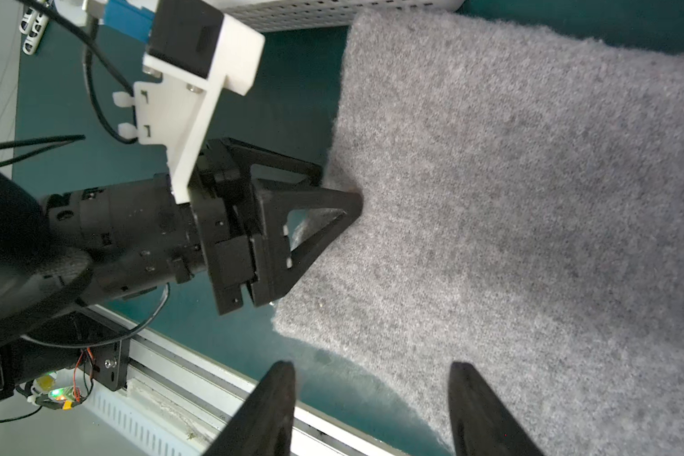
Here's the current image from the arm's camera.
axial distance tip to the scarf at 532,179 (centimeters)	9.9
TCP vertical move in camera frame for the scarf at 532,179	up
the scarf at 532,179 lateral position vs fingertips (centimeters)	right 9.3
